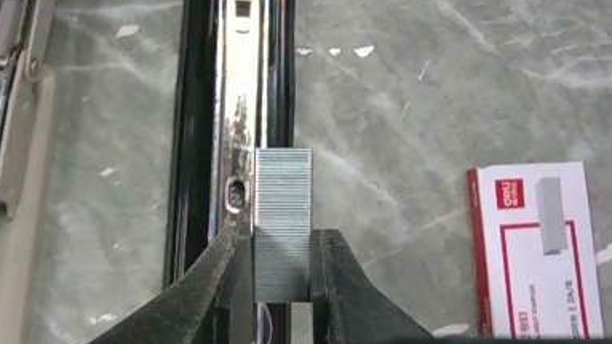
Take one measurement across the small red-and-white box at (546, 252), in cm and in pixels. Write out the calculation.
Real span ~ 4.1 cm
Endpoints: (477, 258), (593, 248)
Span in the image = sqrt((593 - 477)**2 + (258 - 248)**2) = 116 px
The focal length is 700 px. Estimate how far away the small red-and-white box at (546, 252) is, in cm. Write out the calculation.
Distance = focal length * real span / span in the image = 700 * 4.1 / 116 = 24.7 cm
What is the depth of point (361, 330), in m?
0.09
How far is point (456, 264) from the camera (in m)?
0.24
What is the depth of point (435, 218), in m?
0.24
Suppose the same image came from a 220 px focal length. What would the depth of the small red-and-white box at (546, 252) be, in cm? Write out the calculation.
Distance = focal length * real span / span in the image = 220 * 4.1 / 116 = 7.8 cm
